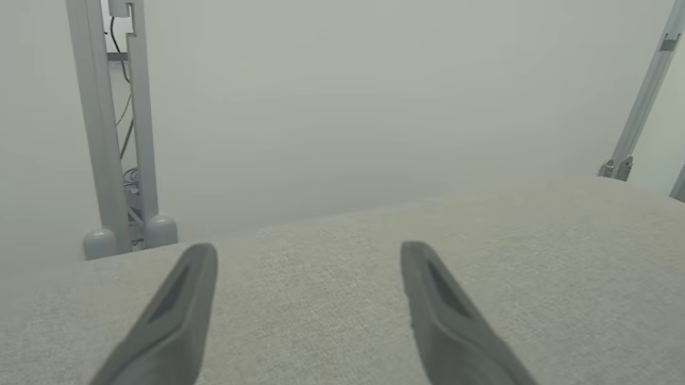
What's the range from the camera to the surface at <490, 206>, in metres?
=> 0.457 m.
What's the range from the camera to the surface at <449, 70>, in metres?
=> 0.738 m.
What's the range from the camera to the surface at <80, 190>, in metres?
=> 0.539 m.
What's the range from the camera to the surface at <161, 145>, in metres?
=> 0.577 m.
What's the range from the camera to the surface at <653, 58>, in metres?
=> 0.962 m.
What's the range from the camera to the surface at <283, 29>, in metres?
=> 0.587 m.
